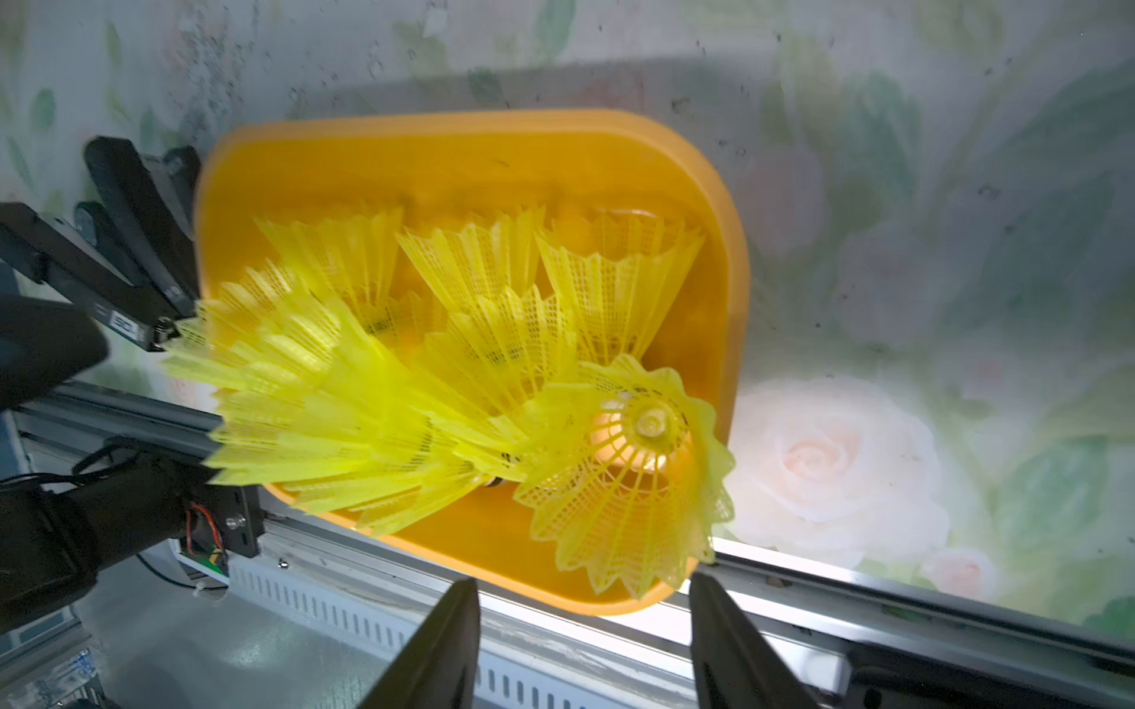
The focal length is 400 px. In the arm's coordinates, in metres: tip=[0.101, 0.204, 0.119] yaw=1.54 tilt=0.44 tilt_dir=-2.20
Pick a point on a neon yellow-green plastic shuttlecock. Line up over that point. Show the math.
Neon yellow-green plastic shuttlecock: at (624, 464)
Spot straight below the gripper: (637, 466)
Gap right in the picture ≈ -0.004 m
Gap up in the picture ≈ 0.001 m
Picture right, in the arm's axes = (cos(yaw), sin(yaw)) = (cos(1.54), sin(1.54)) = (0.031, 1.000)
Picture up, in the arm's axes = (-sin(yaw), cos(yaw)) = (-1.000, 0.031)
Move = gap right * picture right + gap up * picture up = -0.004 * (0.031, 1.000) + 0.001 * (-1.000, 0.031) = (-0.001, -0.004) m
Goal = tip + move = (0.101, 0.204) + (-0.001, -0.004) = (0.100, 0.200) m
Distance to move = sqrt((-0.001)^2 + (-0.004)^2) = 0.004 m
Lined up before moving (within 0.02 m)? 0.004 < 0.02, so yes
